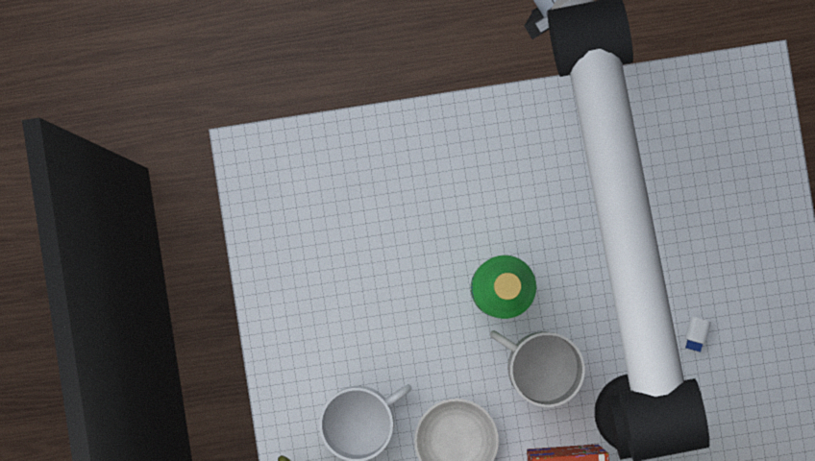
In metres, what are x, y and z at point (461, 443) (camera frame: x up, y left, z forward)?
(-0.269, -0.069, 2.853)

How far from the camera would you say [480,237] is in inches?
112.80

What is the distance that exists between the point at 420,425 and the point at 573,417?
19.5 centimetres

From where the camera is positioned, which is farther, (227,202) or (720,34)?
(720,34)

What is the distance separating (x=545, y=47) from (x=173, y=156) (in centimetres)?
59.8

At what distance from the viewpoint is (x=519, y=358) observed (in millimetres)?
2855

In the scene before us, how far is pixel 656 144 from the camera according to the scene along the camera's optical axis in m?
2.866

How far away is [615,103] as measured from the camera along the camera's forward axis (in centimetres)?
249.3

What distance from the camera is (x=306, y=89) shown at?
3.480 metres

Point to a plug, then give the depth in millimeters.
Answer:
(697,333), 2840 millimeters

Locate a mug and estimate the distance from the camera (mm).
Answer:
(544, 367), 2855 mm

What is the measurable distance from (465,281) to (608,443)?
272 mm

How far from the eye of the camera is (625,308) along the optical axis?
245.3cm

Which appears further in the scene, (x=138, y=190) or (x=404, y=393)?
(x=138, y=190)

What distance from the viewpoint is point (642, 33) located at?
11.406 feet

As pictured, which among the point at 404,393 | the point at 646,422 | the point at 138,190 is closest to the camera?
the point at 646,422

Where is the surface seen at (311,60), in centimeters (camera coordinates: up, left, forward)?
(26.3, 14.8, 348.2)

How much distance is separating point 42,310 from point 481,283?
41.20 inches

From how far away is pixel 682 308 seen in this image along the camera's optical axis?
285.9cm
